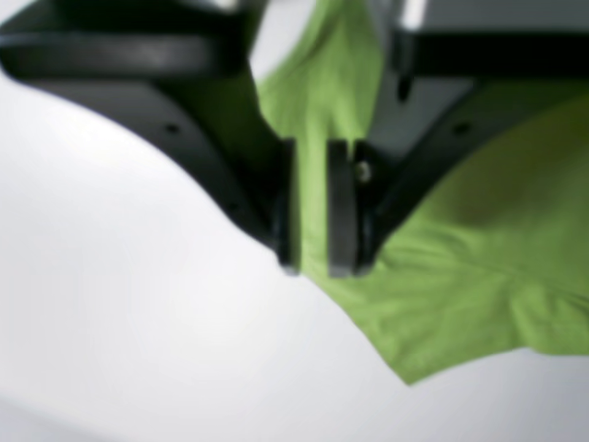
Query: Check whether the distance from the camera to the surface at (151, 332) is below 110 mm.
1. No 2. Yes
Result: 1.
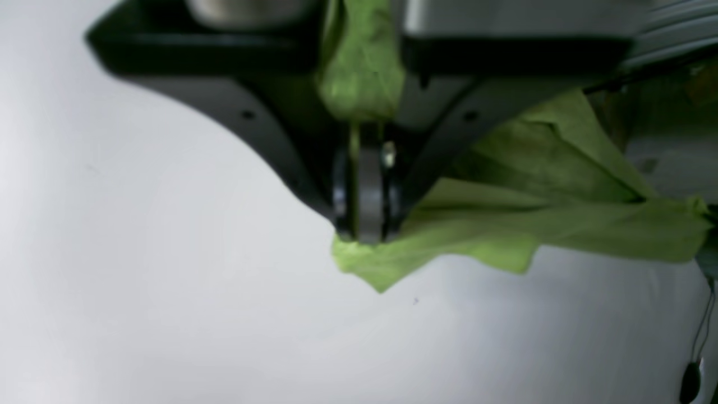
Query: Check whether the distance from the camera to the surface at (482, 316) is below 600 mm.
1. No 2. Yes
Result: 2.
